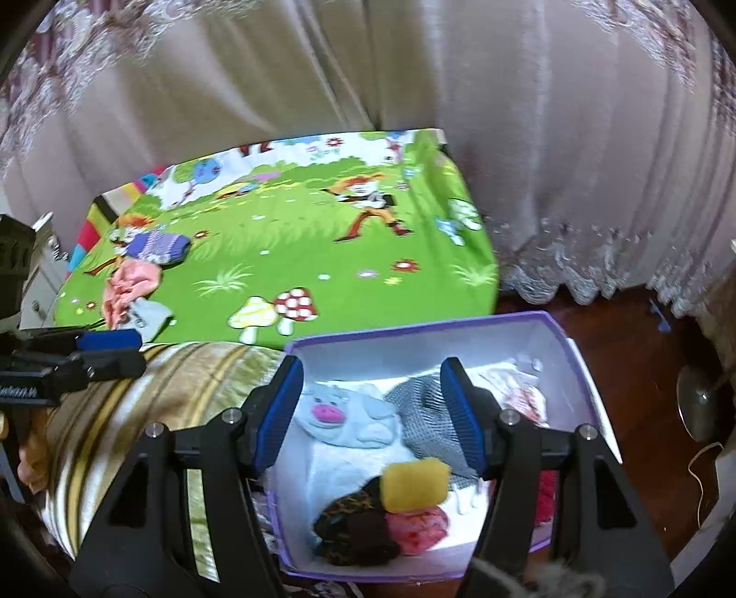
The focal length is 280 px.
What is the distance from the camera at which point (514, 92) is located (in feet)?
1.589

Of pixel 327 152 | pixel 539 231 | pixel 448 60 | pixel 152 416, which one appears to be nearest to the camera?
pixel 152 416

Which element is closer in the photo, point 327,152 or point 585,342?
point 327,152

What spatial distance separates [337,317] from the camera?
317mm

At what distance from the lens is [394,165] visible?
2.000 feet

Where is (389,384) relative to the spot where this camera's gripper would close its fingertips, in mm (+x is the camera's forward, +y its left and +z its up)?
(225, -22, -91)

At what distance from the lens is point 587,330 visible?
3.087 feet

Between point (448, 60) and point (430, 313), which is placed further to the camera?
point (448, 60)

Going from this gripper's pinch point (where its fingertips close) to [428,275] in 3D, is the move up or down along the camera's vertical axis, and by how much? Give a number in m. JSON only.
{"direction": "up", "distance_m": 0.051}

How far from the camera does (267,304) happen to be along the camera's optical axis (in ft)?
1.101

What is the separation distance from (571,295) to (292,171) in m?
1.214

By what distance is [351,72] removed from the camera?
54.8 cm

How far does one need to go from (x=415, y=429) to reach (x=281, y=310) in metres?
0.203

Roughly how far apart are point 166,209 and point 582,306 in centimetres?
159.2

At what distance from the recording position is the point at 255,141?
26.89 inches

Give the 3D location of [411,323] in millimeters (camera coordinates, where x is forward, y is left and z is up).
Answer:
(305, -43, -40)

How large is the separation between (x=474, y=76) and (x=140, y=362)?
2.424ft

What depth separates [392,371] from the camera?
34.6 cm

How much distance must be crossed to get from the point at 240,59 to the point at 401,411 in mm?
790

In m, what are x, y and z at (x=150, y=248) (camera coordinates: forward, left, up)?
(0.393, 0.399, 0.068)

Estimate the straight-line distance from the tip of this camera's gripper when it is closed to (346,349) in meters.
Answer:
0.181

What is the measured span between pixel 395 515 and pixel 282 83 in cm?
83.9

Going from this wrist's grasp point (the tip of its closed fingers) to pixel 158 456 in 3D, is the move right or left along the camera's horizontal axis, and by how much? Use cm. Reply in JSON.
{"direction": "left", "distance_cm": 6.0}

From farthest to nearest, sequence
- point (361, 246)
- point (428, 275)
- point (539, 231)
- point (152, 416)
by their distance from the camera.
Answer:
point (539, 231), point (361, 246), point (428, 275), point (152, 416)

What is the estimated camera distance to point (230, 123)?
1.998ft

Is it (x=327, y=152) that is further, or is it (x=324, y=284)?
(x=327, y=152)

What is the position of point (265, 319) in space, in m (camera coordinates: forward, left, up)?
(0.319, 0.126, -0.039)
